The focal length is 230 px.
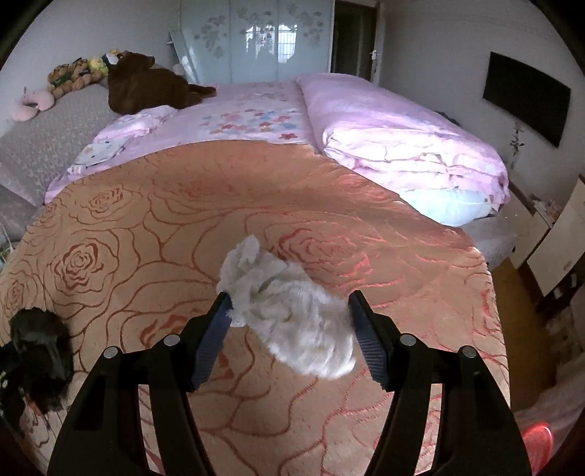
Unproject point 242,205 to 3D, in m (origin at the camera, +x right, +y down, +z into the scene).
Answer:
(-0.045, -0.033, 0.208)

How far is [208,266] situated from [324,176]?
0.593 ft

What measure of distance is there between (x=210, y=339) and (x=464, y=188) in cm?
84.0

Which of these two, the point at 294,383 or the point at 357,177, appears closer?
the point at 294,383

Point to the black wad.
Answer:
(40, 352)

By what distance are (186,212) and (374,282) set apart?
17.5cm

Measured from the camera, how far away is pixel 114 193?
0.215m

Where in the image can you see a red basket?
[536,439]

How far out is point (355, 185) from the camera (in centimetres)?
26.1

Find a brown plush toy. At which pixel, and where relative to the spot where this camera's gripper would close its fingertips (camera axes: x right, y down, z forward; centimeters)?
(146,88), offset (-86.4, -95.5, 77.8)

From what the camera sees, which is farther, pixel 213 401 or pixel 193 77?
pixel 193 77

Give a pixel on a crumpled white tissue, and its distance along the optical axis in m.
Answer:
(289, 311), 0.099 m

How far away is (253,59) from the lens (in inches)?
97.25

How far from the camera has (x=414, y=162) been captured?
1.770ft

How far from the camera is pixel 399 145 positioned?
51.2cm

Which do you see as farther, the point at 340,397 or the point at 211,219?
the point at 211,219

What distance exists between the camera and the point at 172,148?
1.047 feet

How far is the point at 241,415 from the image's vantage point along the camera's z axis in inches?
3.58

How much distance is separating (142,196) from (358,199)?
0.245m

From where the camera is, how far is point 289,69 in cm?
262.6

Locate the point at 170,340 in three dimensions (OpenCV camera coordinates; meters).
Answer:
(-0.046, 0.038, 0.071)
